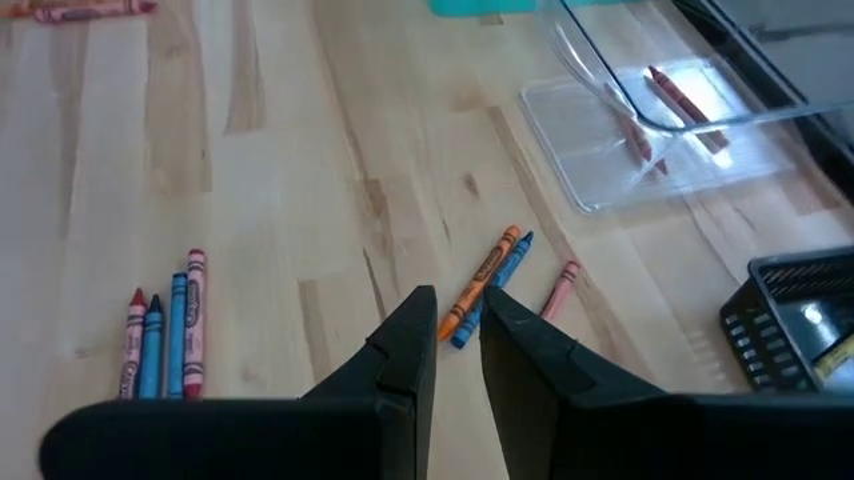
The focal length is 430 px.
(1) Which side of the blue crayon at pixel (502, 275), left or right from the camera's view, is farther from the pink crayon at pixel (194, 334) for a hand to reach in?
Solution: Right
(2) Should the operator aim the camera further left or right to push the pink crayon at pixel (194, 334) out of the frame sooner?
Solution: Right
